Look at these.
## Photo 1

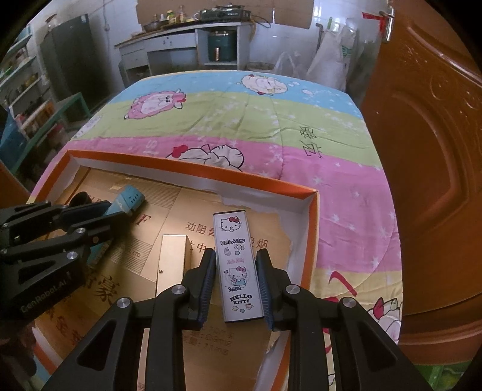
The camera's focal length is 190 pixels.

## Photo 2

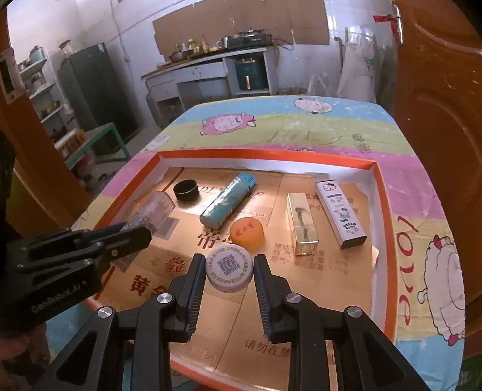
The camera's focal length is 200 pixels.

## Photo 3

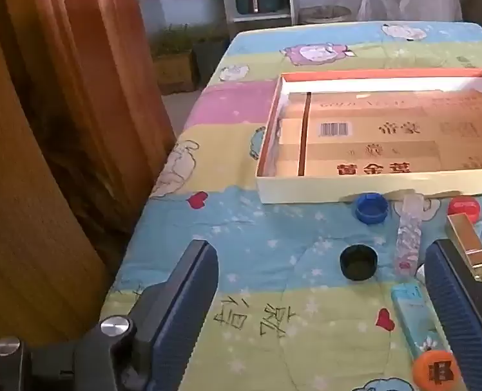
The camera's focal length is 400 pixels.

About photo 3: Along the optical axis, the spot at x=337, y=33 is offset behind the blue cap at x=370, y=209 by 371 millimeters.
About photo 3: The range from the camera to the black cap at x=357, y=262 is 304 millimeters.
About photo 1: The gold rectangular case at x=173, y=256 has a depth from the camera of 111 millimeters.
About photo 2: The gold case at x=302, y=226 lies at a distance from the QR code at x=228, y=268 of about 74 millimeters.
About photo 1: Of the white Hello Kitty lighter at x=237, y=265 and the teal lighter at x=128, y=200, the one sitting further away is the teal lighter.
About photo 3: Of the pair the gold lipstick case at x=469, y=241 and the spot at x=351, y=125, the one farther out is the spot at x=351, y=125.
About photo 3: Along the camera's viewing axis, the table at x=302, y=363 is 257 millimeters out.
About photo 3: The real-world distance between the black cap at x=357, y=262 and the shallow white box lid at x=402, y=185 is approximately 91 millimeters.
